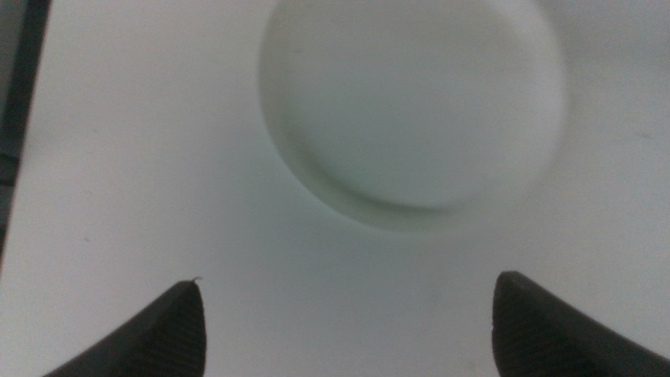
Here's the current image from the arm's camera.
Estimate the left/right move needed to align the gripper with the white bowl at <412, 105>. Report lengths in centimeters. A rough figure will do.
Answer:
Right: 5cm
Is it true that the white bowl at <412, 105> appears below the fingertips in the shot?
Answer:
No
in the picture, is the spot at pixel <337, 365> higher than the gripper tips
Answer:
No
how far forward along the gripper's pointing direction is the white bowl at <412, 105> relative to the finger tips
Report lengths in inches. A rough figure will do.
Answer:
About 8in
